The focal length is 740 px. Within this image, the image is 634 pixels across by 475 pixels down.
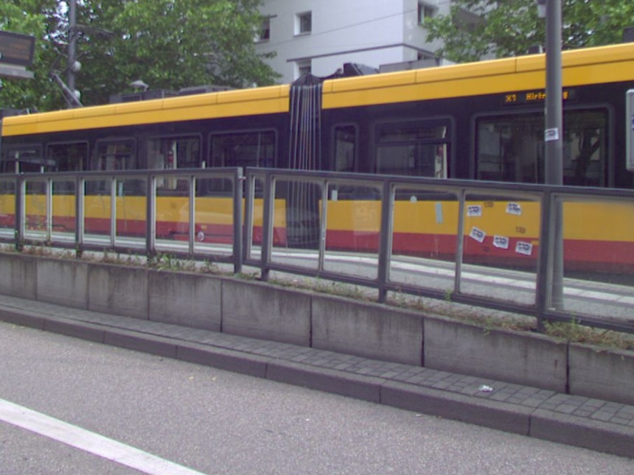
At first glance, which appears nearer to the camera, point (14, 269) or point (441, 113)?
point (14, 269)

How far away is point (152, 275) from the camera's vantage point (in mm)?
7041

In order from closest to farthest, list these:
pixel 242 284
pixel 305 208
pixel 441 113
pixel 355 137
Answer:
pixel 242 284 < pixel 441 113 < pixel 305 208 < pixel 355 137

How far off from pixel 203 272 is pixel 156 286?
560 millimetres

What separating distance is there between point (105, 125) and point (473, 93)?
9.20 m

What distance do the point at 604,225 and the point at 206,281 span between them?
614 centimetres

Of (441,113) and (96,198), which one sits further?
(96,198)

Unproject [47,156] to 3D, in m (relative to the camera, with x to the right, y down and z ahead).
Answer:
(-6.97, -2.02, 18.45)

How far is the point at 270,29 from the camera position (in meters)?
43.7

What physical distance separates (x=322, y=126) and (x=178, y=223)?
405 centimetres

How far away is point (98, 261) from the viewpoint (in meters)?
7.75

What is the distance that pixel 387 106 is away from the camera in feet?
40.3

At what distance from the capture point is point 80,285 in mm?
7657

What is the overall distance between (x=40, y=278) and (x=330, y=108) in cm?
641

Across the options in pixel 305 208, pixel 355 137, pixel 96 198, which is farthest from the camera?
pixel 96 198

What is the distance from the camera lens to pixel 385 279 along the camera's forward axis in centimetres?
623

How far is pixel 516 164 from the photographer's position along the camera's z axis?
43.7 feet

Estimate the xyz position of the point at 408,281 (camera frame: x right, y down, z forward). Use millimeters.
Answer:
(690, 324, 5713)

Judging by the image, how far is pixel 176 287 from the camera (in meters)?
6.84

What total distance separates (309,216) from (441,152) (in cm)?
296

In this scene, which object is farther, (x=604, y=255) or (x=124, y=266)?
(x=604, y=255)

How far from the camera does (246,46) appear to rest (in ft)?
124

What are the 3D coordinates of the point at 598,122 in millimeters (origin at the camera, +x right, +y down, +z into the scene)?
(4693, -1880, 12590)
